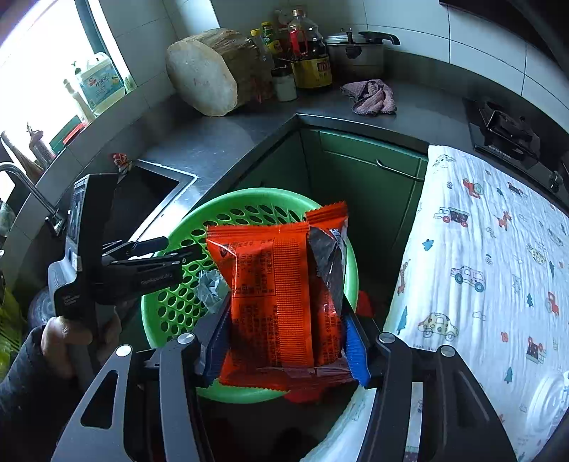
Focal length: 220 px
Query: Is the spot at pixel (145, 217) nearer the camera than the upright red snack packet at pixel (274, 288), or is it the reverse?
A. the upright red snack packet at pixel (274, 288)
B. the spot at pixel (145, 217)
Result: A.
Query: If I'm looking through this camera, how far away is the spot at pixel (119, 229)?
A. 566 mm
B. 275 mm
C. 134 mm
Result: A.
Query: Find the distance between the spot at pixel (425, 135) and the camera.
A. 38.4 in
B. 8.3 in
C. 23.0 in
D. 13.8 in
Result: D.
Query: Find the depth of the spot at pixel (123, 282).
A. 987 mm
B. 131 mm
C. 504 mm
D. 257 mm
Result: B.
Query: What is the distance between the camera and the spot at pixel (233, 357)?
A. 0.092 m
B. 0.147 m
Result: A.
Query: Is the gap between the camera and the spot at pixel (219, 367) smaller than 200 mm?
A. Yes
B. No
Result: A.
